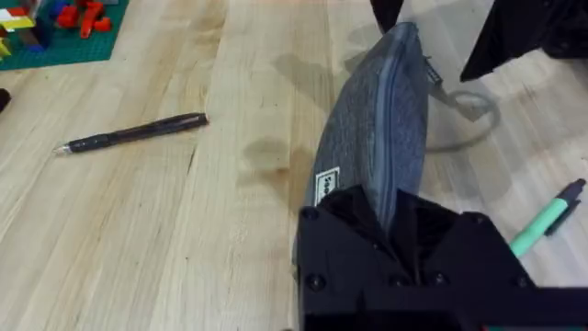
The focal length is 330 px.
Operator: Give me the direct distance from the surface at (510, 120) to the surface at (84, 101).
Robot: 0.437 meters
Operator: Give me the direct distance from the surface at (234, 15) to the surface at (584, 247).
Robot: 0.444 meters
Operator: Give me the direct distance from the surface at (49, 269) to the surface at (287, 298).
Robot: 0.180 meters
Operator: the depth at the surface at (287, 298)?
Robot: 0.232 meters
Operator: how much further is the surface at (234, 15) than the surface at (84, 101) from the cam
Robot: 0.091 meters
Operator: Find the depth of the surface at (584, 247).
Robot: 0.246 meters
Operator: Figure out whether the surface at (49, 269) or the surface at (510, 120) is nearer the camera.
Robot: the surface at (49, 269)
